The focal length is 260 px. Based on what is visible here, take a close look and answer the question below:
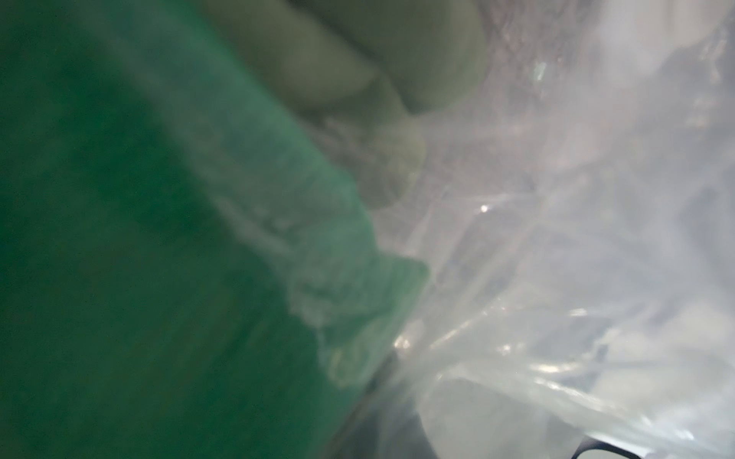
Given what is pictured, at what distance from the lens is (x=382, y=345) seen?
3.72 inches

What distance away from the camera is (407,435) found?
0.196ft

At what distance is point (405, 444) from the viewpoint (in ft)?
0.189
